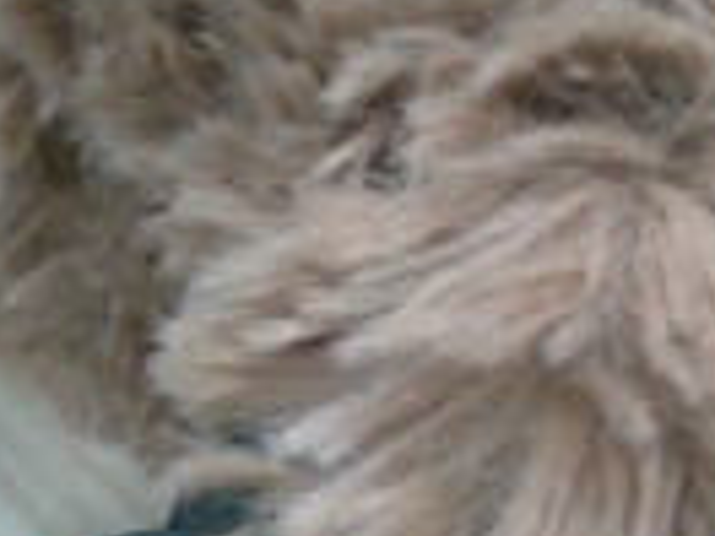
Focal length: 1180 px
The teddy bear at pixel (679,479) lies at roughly 6.2 cm from the camera.
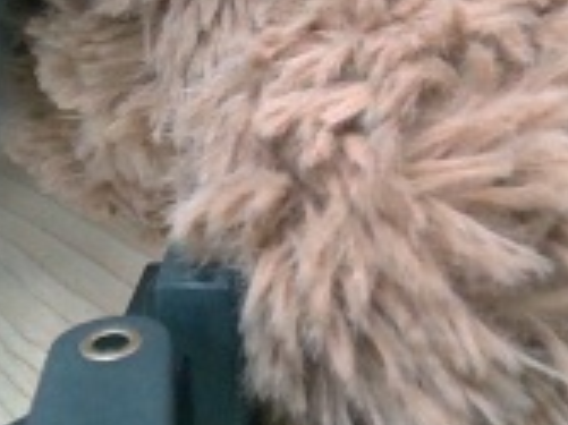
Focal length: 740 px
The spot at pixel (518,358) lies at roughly 6.9 cm from the camera.
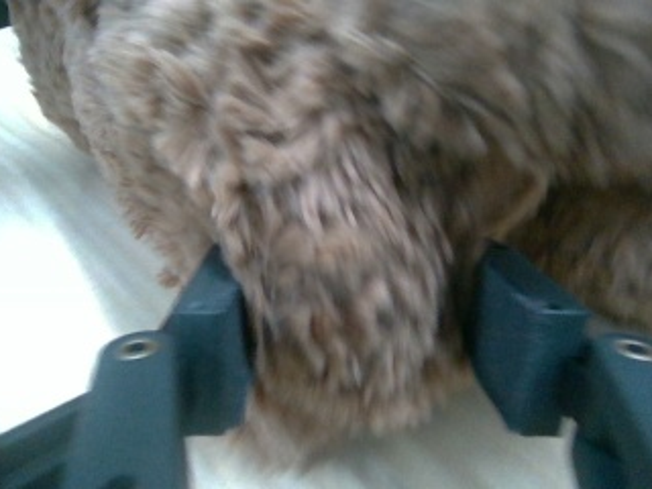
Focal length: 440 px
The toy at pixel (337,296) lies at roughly 7.5 cm from the camera.
